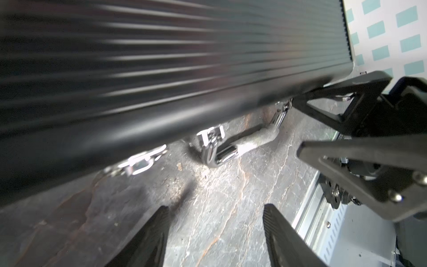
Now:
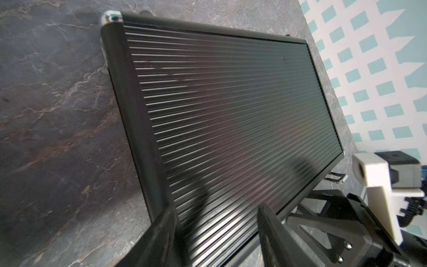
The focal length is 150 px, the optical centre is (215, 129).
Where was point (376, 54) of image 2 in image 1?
out of view
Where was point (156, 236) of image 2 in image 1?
on the gripper
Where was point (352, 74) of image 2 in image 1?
out of view
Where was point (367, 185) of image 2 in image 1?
moved
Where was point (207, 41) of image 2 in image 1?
out of view
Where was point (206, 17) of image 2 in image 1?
out of view
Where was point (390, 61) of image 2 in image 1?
out of view
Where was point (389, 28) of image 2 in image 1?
out of view
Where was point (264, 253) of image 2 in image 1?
on the gripper
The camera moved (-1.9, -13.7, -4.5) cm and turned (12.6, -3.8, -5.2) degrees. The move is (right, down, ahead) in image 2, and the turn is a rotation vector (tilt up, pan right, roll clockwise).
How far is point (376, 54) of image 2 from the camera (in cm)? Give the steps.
Same point in image 1: out of view, so can't triangulate
Depth ≈ 38.9 cm
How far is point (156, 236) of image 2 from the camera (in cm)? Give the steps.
Same point in image 1: it moves with the camera, so can't triangulate
Depth ≈ 6.9 cm
